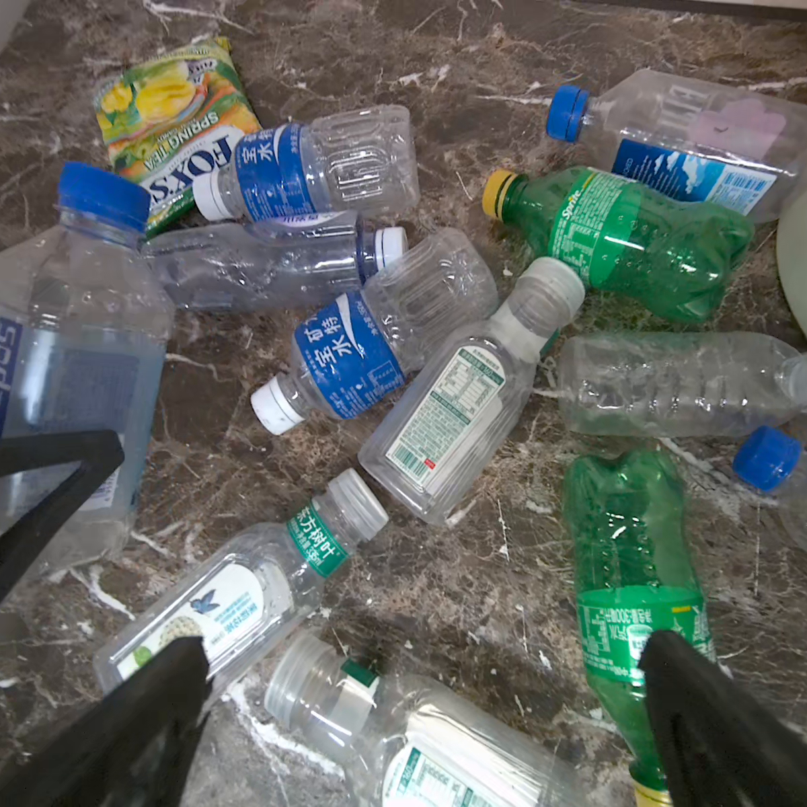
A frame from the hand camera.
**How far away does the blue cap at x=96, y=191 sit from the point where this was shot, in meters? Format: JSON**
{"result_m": 0.185}

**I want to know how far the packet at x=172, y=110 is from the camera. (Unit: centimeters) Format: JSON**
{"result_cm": 37.4}

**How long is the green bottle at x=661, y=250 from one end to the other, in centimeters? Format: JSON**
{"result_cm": 15.8}

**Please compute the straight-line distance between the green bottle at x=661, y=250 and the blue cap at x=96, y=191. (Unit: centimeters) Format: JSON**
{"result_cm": 27.3}

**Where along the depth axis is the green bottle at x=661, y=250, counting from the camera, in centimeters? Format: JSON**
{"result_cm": 24.9}

